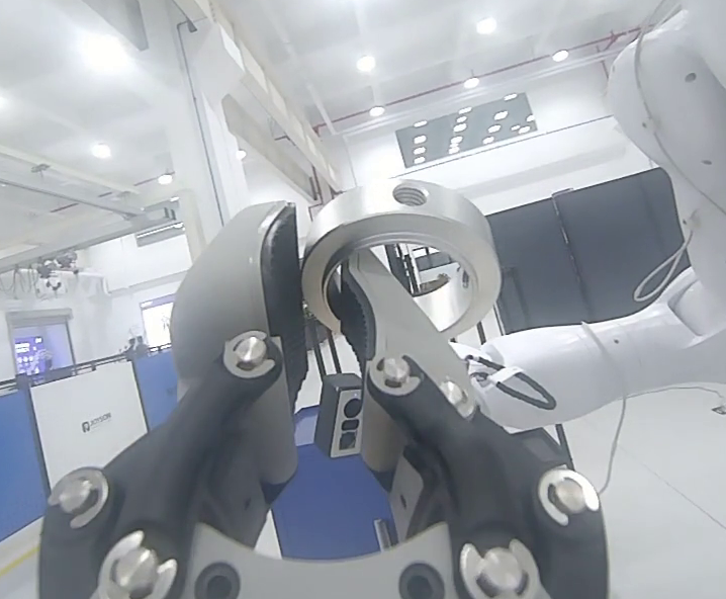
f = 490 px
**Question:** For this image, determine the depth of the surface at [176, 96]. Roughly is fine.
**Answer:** 3.37 m

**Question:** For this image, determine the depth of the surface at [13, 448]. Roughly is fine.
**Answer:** 3.35 m

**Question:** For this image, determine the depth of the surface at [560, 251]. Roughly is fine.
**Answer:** 4.73 m

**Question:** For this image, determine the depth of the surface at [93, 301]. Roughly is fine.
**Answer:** 5.60 m

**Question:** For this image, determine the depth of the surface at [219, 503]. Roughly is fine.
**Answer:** 0.08 m

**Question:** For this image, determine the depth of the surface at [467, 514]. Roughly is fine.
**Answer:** 0.07 m

